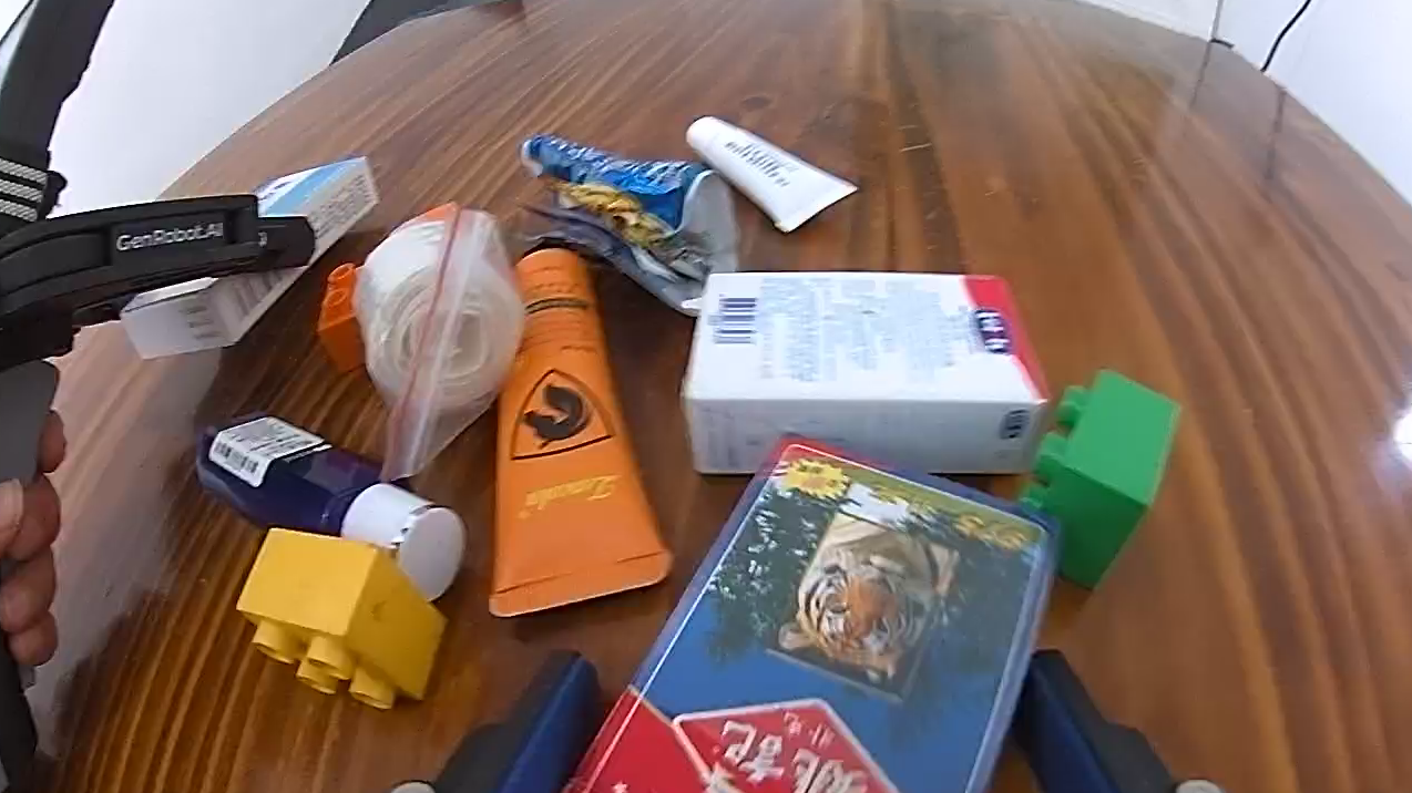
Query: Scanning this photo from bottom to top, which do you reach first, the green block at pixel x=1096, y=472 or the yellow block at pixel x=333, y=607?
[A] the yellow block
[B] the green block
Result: [A]
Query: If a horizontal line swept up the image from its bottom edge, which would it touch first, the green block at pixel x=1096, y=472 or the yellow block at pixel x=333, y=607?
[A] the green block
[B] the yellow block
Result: [B]
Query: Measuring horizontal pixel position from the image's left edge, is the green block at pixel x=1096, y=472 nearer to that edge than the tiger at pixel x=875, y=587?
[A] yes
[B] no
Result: [B]
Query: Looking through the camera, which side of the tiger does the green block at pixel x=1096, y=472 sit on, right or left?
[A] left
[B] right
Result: [B]
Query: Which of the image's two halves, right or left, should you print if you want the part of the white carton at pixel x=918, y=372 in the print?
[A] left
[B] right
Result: [B]
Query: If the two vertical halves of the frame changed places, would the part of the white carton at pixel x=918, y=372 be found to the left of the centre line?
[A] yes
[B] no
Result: [A]
